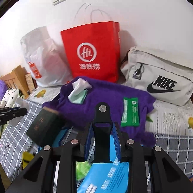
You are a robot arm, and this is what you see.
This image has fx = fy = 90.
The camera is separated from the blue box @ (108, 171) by 129 mm.
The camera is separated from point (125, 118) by 264 mm.
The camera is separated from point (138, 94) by 315 mm.
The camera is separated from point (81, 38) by 300 mm.
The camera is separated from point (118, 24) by 272 mm.
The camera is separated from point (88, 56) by 345 mm.
